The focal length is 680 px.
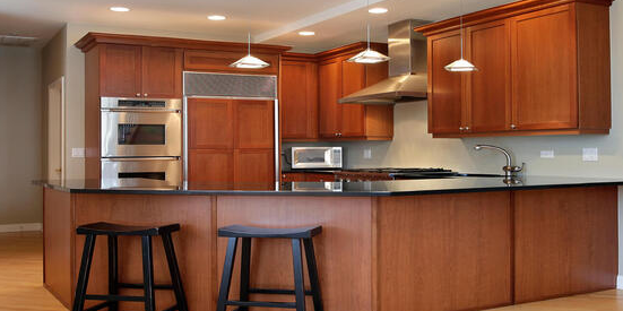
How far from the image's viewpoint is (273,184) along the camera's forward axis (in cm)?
426

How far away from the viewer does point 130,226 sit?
3.95 metres

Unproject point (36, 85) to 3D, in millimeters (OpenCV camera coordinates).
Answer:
(-3476, -886, 8585)

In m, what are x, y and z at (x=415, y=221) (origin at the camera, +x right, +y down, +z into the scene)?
(0.61, 0.38, 3.95)

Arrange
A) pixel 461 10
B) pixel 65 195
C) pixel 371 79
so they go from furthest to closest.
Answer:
pixel 371 79 → pixel 461 10 → pixel 65 195

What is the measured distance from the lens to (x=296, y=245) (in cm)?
352

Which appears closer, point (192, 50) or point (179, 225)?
point (179, 225)

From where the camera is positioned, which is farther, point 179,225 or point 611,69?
point 611,69

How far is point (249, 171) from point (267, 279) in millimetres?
3151

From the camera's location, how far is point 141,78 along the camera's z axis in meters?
6.56

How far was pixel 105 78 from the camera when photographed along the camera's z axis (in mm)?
6390

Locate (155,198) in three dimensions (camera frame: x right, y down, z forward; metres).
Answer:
(-0.95, 0.26, 4.11)

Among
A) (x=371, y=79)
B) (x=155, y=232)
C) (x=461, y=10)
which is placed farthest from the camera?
(x=371, y=79)

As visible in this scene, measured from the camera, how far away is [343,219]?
151 inches

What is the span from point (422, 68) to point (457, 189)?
280 centimetres

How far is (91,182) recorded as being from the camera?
15.3 ft

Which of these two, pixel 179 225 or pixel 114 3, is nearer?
pixel 179 225

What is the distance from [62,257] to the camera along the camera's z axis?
4477 mm

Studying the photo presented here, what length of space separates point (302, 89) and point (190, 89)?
1.62 meters

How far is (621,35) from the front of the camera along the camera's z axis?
4814mm

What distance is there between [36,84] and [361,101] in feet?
14.3

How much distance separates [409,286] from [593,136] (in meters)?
2.06

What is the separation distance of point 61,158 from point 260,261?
3867 mm
